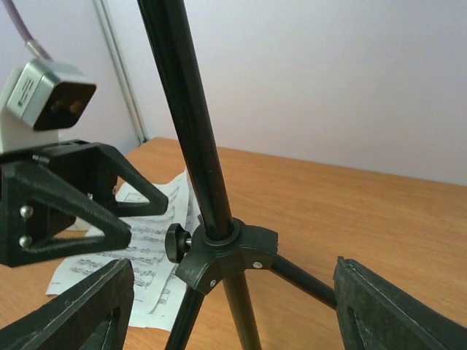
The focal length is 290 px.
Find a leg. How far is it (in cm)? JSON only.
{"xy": [192, 302], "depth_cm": 19.2}
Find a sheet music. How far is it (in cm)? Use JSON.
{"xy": [153, 267], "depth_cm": 48.2}
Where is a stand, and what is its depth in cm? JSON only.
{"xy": [226, 247], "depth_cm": 18.1}
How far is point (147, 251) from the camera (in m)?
0.514
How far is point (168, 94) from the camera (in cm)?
13.1
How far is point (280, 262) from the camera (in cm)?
18.8
